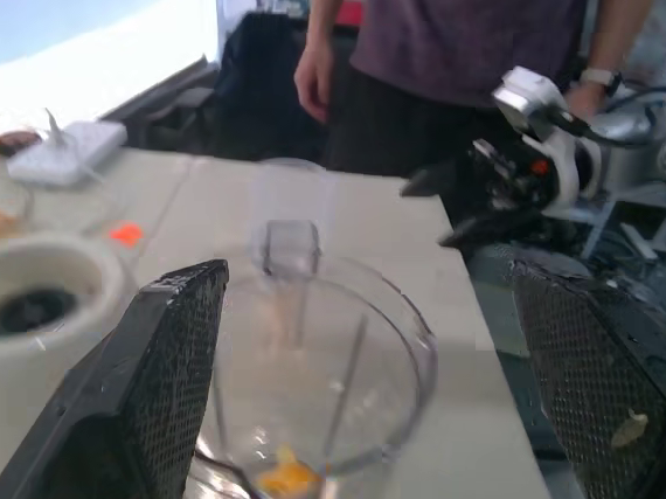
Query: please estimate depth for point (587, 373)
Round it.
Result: roughly 0.07 m
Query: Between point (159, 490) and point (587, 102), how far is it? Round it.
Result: roughly 0.83 m
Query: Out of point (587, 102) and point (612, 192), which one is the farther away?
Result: point (587, 102)
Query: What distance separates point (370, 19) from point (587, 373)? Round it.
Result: roughly 0.85 m
